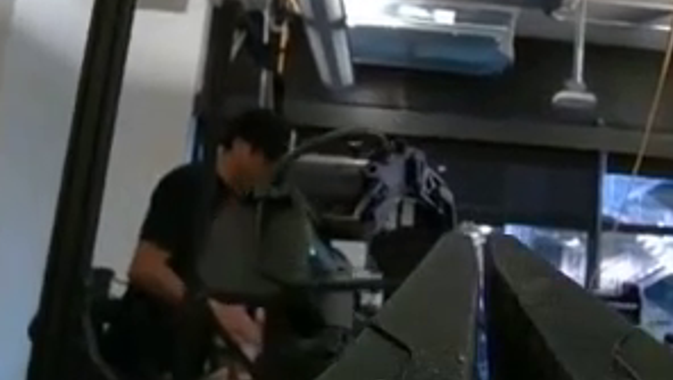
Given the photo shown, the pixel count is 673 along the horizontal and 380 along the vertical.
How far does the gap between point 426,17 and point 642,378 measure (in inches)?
167.29

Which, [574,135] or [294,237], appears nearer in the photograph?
[294,237]

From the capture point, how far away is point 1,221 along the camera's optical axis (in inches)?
147.56

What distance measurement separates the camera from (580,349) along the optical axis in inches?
2.76

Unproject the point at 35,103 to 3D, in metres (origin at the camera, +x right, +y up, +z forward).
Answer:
(-1.494, 0.438, 3.912)

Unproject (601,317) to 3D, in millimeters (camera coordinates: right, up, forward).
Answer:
(28, -13, 76)

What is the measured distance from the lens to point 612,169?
450.6 centimetres

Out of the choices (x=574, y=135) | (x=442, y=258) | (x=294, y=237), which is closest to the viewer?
(x=442, y=258)

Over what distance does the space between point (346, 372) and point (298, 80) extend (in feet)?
15.941

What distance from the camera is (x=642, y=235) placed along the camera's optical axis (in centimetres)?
441.1

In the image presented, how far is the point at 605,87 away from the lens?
15.072 feet

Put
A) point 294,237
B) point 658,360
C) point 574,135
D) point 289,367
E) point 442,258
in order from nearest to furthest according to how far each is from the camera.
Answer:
point 658,360 → point 442,258 → point 294,237 → point 289,367 → point 574,135

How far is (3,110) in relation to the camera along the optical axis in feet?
12.210

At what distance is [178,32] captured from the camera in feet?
14.595

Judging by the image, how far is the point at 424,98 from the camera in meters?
4.739

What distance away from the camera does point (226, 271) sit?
1.341 feet

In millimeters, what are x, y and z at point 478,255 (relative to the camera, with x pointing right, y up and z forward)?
(19, -9, 97)

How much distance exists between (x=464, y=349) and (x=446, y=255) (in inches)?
1.00

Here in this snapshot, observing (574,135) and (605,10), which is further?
(574,135)

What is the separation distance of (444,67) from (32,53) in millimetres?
2343

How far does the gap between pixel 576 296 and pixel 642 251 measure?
4.701m

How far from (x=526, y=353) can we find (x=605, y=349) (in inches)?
0.48

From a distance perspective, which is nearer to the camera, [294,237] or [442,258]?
[442,258]
